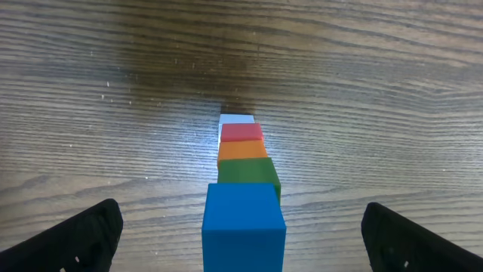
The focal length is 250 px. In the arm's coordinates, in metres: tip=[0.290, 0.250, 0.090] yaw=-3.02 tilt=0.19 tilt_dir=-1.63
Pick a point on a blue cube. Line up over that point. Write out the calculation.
Blue cube: pixel (244, 229)
Where the gripper would land: (241, 214)
Gap right in the picture ~ 0.000 m
Gap up in the picture ~ 0.002 m
Picture right, in the arm's axes = (cos(yaw), sin(yaw)) = (cos(-3.02), sin(-3.02)) = (-0.993, -0.121)
Picture up, in the arm's axes = (-sin(yaw), cos(yaw)) = (0.121, -0.993)
Move = gap right * picture right + gap up * picture up = 0.000 * (-0.993, -0.121) + 0.002 * (0.121, -0.993) = (0.000, -0.002) m
New position = tip + move = (0.290, 0.250) + (0.000, -0.002) = (0.290, 0.248) m
Distance to move = sqrt(0.000**2 + (-0.002)**2) = 0.002 m
Lined up to begin with (within 0.02 m)? 0.002 < 0.02, so yes
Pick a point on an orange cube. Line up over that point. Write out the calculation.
Orange cube: pixel (247, 149)
Where the gripper would land: (241, 214)
Gap right in the picture ~ 0.004 m
Gap up in the picture ~ 0.013 m
Picture right, in the arm's axes = (cos(yaw), sin(yaw)) = (cos(-3.02), sin(-3.02)) = (-0.993, -0.121)
Picture up, in the arm's axes = (-sin(yaw), cos(yaw)) = (0.121, -0.993)
Move = gap right * picture right + gap up * picture up = 0.004 * (-0.993, -0.121) + 0.013 * (0.121, -0.993) = (-0.002, -0.013) m
New position = tip + move = (0.290, 0.250) + (-0.002, -0.013) = (0.288, 0.237) m
Distance to move = sqrt((-0.002)**2 + (-0.013)**2) = 0.013 m
Lined up to begin with (within 0.02 m)? 0.013 < 0.02, so yes
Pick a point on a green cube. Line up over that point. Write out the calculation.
Green cube: pixel (245, 170)
Where the gripper would land: (241, 214)
Gap right in the picture ~ 0.002 m
Gap up in the picture ~ 0.009 m
Picture right, in the arm's axes = (cos(yaw), sin(yaw)) = (cos(-3.02), sin(-3.02)) = (-0.993, -0.121)
Picture up, in the arm's axes = (-sin(yaw), cos(yaw)) = (0.121, -0.993)
Move = gap right * picture right + gap up * picture up = 0.002 * (-0.993, -0.121) + 0.009 * (0.121, -0.993) = (-0.001, -0.009) m
New position = tip + move = (0.290, 0.250) + (-0.001, -0.009) = (0.289, 0.241) m
Distance to move = sqrt((-0.001)**2 + (-0.009)**2) = 0.009 m
Lined up to begin with (within 0.02 m)? 0.009 < 0.02, so yes
